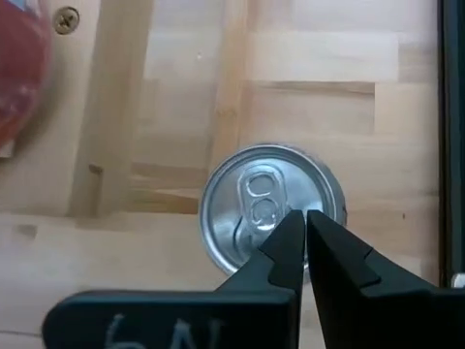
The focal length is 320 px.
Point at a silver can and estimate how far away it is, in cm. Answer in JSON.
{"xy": [272, 180], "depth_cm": 12.5}
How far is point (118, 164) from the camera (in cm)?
26.2
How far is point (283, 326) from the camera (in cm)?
3.7
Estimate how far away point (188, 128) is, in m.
0.260
